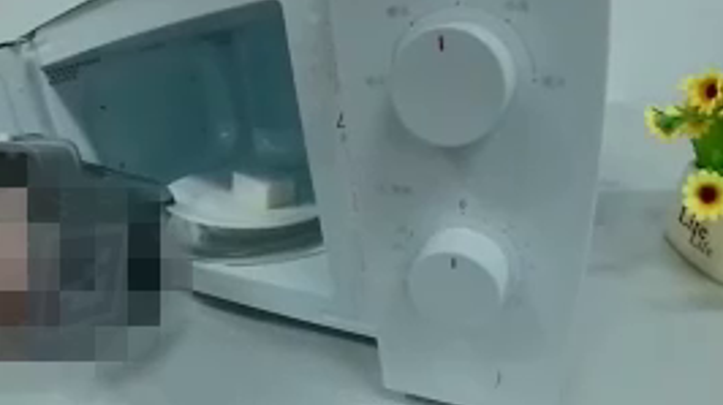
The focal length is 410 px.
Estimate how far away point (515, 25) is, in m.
0.117
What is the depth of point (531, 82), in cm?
12.2
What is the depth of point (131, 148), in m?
0.405
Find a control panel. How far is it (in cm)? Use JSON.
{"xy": [460, 137], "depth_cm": 12.3}
